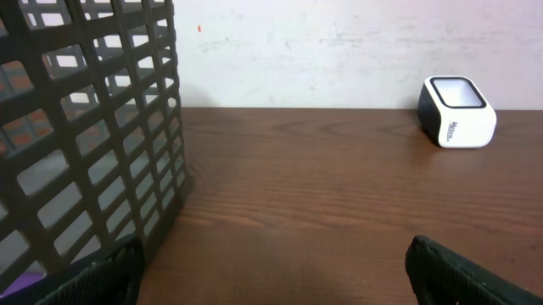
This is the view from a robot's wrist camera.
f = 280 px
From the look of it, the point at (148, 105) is 23 cm from the camera.
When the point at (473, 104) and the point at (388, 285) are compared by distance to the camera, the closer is the point at (388, 285).
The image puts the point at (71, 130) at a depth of 16 cm.
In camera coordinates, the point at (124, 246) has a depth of 9 cm.
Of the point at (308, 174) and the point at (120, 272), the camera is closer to the point at (120, 272).
